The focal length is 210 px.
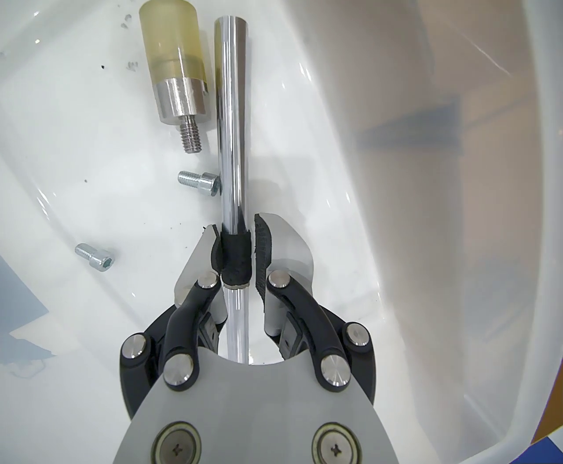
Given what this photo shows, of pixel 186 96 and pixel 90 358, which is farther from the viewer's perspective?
pixel 90 358

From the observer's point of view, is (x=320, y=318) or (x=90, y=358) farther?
(x=90, y=358)

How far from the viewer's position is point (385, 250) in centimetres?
13.5

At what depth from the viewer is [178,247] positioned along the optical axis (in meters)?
0.137

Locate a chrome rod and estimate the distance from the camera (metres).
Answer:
(232, 131), 0.100 metres

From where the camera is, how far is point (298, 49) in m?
0.102

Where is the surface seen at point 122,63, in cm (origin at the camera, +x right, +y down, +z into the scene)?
(-7.5, -8.3, 10.2)

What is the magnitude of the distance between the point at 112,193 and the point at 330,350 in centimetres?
13.9

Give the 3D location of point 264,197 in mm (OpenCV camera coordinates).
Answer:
(-4, -17, 130)

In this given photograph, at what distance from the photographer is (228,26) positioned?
0.283ft

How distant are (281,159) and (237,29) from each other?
0.062 meters

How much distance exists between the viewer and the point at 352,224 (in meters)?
0.138

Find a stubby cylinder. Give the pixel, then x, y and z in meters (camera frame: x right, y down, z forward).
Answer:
(175, 66), at (-0.040, -0.069, 0.088)

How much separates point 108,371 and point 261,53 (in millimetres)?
254

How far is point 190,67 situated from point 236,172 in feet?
0.162

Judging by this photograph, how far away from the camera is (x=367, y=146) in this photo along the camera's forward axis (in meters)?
0.109

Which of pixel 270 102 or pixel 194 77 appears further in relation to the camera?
pixel 270 102

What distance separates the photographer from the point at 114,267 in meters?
0.139

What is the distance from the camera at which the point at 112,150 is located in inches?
4.57

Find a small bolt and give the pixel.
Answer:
[200, 180]
